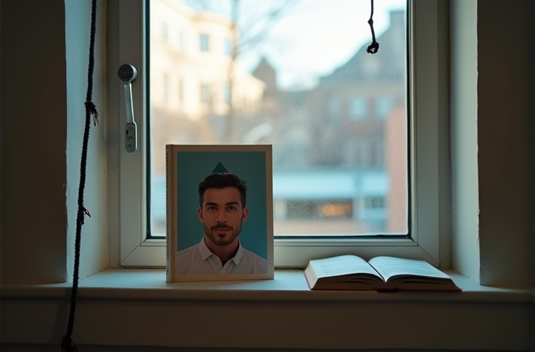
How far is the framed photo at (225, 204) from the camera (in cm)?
91.4
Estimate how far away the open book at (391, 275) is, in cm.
83.1
